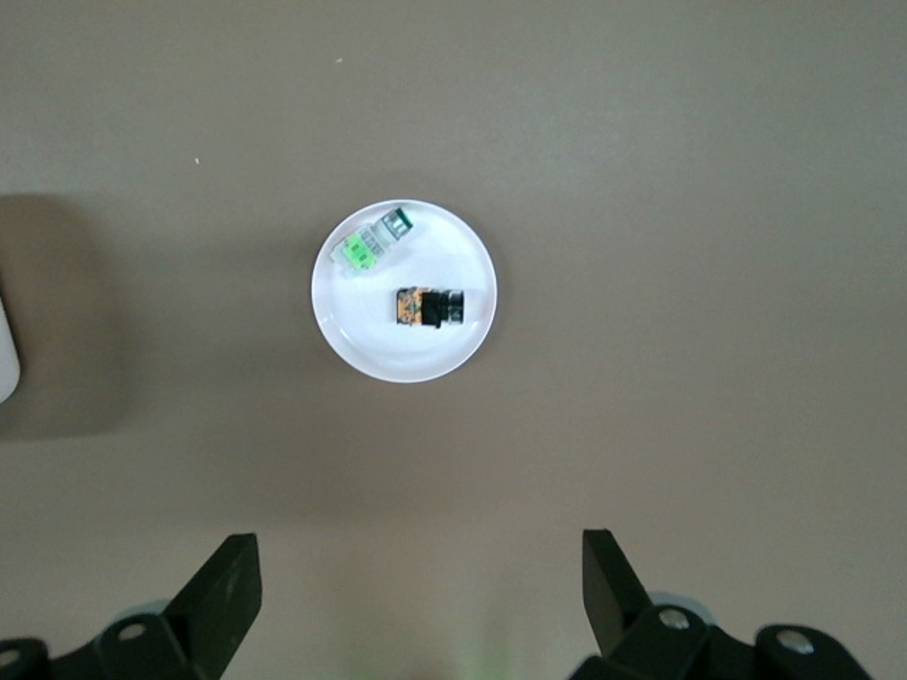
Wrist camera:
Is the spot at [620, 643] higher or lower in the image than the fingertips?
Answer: lower
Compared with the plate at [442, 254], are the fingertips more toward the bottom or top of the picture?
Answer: bottom
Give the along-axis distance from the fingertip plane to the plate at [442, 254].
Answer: approximately 402 mm
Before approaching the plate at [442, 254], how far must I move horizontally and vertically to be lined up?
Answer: right 0 mm and up 102 mm
